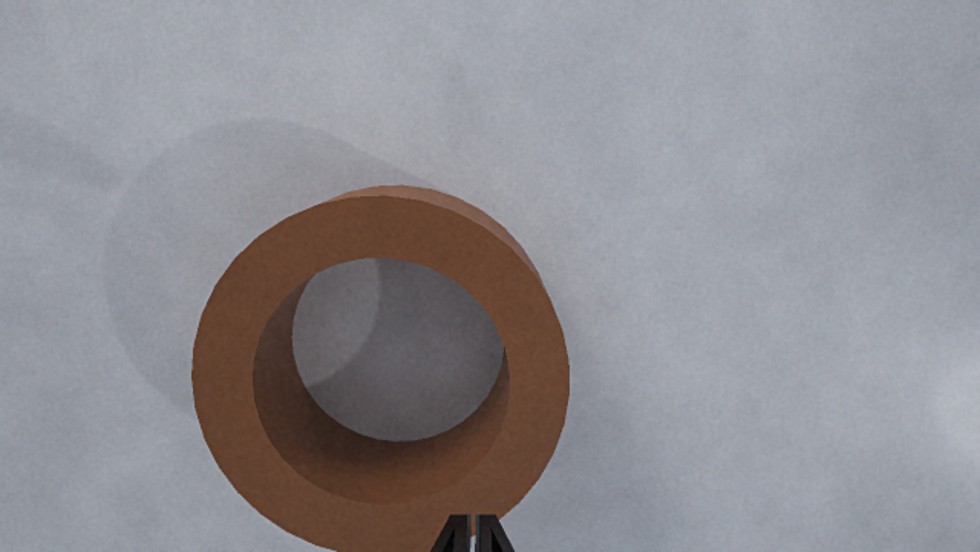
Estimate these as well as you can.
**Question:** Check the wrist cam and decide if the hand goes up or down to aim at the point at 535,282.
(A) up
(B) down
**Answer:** (A)

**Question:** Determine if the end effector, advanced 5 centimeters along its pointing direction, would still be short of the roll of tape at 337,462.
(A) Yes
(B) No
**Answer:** (A)

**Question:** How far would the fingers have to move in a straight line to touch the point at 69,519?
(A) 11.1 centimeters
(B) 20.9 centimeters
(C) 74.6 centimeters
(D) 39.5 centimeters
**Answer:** (B)

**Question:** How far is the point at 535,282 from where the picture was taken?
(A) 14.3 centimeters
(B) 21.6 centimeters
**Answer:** (B)

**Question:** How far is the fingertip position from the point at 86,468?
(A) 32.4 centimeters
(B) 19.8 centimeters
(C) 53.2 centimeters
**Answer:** (B)

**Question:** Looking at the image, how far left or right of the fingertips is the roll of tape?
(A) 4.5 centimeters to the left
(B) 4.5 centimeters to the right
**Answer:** (A)

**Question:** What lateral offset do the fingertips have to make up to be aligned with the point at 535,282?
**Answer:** 1.8 centimeters to the right

